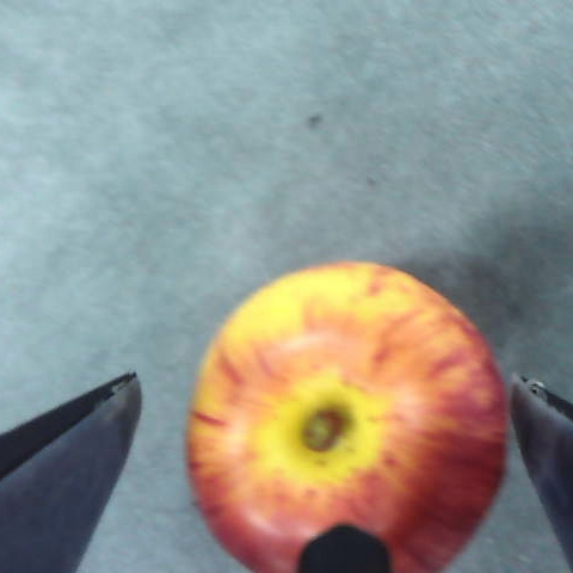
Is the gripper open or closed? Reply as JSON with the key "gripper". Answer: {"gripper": "open"}
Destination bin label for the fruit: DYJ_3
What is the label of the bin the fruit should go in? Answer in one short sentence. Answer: The fruit should go in the bin labelled DYJ_3.
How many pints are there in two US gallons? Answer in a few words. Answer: 16 US pints
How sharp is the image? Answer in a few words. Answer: Somewhat blurry and grainy
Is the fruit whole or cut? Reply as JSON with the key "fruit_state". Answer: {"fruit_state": "whole"}
